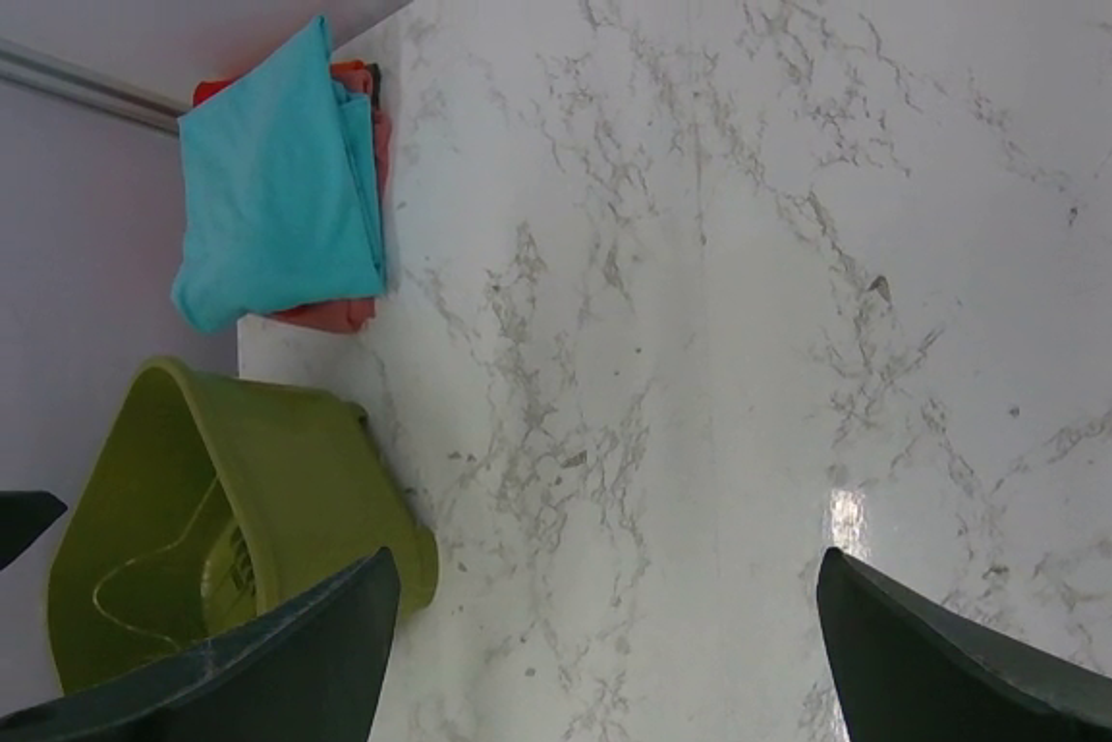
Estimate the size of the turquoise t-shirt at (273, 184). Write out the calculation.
Actual size ~ 23.1 cm
Edges: (267, 59), (280, 312)
Size in pixels = sqrt((280 - 267)**2 + (312 - 59)**2) = 253 px
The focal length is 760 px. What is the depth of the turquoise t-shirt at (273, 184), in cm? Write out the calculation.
Distance from the camera = focal length * actual size / size in pixels = 760 * 23.1 / 253 = 69.4 cm
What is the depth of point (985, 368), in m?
0.39
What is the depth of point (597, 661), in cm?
53.9
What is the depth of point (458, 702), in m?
0.63
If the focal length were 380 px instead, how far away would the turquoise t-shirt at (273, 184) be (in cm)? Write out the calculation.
Distance from the camera = focal length * actual size / size in pixels = 380 * 23.1 / 253 = 34.7 cm
